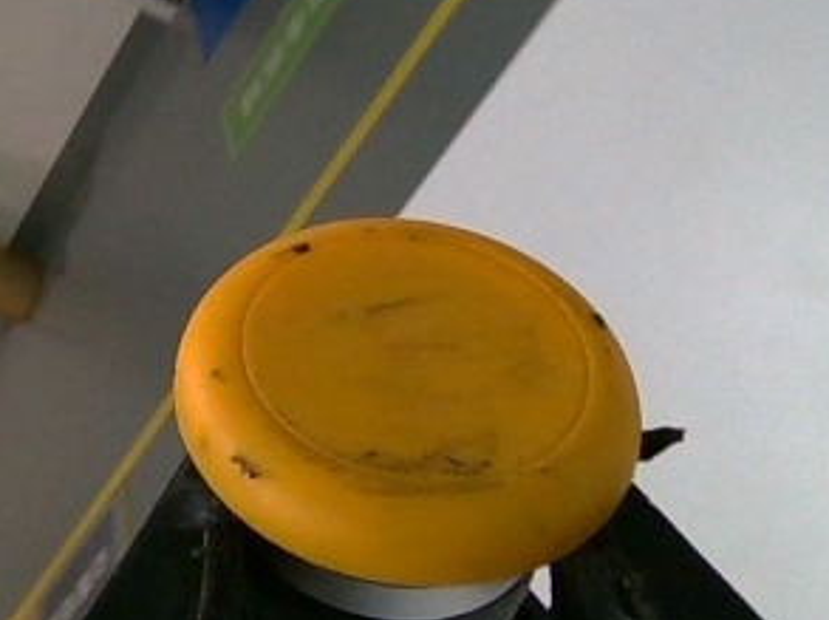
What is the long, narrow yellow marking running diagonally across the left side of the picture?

Line

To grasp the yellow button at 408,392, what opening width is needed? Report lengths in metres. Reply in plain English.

Looks like 0.035 meters.

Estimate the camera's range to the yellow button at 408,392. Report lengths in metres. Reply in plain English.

It's roughly 0.083 meters from the lens.

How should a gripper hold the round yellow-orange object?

Grip it evenly from opposite sides so that it doesn't tilt or slip.

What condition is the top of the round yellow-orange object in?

Scuffed and dirty

